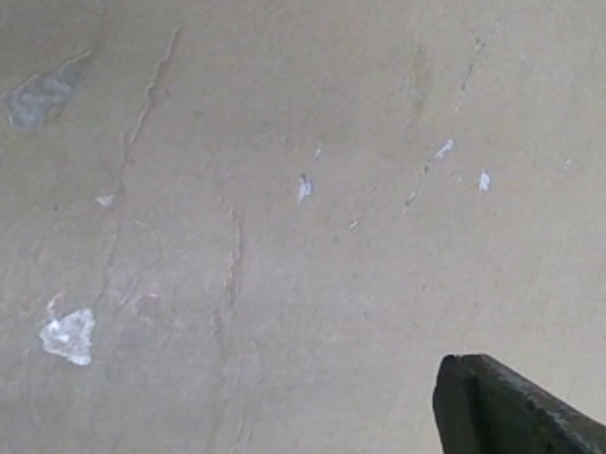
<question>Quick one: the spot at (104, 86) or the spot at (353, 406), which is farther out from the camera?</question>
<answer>the spot at (353, 406)</answer>
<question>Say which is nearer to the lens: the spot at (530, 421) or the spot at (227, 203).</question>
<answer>the spot at (530, 421)</answer>
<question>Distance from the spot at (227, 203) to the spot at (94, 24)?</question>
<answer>about 66 millimetres</answer>
